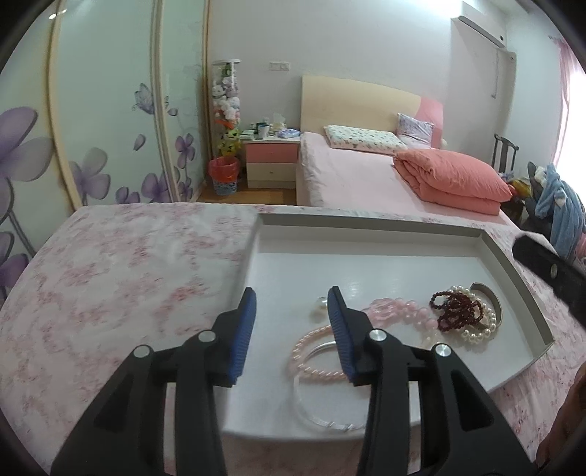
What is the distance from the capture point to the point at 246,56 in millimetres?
1487

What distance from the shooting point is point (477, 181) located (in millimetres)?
892

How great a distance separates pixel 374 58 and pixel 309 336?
2.31m

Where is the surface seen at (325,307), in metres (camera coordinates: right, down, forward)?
(0.028, 0.059, 0.188)

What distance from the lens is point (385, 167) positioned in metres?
1.35

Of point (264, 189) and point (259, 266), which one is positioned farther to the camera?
point (264, 189)

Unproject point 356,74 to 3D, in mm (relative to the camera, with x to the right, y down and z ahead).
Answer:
(592, -1502, 1596)

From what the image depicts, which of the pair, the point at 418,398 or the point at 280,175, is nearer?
the point at 418,398

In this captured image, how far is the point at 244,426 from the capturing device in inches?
4.12

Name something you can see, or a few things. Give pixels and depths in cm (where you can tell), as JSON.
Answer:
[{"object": "thin clear bangle", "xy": [311, 403]}, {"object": "shallow white tray", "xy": [366, 227], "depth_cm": 24.6}, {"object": "tabletop", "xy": [128, 264], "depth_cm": 21.3}]

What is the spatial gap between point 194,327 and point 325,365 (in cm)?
10.9

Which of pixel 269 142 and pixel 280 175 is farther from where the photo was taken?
pixel 280 175

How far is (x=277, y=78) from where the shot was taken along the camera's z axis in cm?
164.3

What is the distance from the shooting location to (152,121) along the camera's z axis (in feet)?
3.31

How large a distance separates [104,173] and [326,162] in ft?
4.05

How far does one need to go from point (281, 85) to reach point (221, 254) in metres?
2.01

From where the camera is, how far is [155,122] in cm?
104.4

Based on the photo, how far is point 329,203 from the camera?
3.135ft
